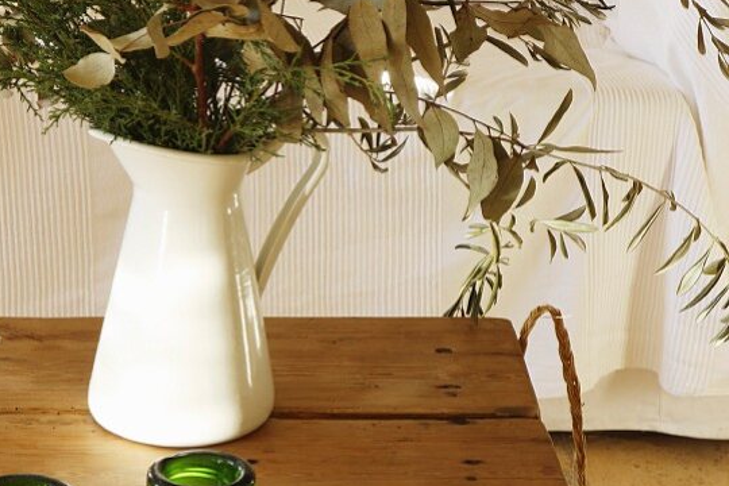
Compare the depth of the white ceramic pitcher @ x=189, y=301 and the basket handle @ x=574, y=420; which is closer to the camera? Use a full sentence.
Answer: Looking at the white ceramic pitcher @ x=189, y=301 and the basket handle @ x=574, y=420, what sits nearer the lens is the white ceramic pitcher.
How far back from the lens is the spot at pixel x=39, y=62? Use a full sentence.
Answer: The depth of the spot at pixel x=39, y=62 is 1.68m.
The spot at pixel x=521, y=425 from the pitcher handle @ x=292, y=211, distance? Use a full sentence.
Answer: The direct distance between the spot at pixel x=521, y=425 and the pitcher handle @ x=292, y=211 works out to 0.24m.
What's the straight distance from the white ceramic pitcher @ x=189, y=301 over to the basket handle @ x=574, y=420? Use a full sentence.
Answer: The straight-line distance between the white ceramic pitcher @ x=189, y=301 and the basket handle @ x=574, y=420 is 0.46m.
